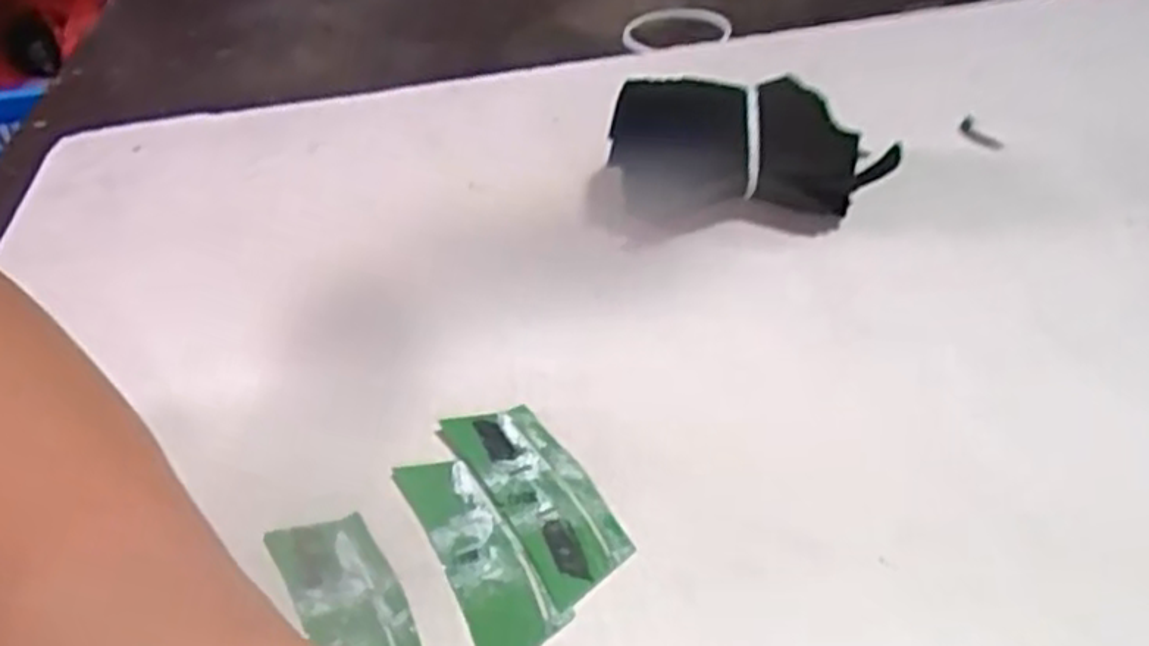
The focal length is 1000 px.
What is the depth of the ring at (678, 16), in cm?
52.3
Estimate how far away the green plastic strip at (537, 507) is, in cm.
28.9
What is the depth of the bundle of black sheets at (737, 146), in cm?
37.6
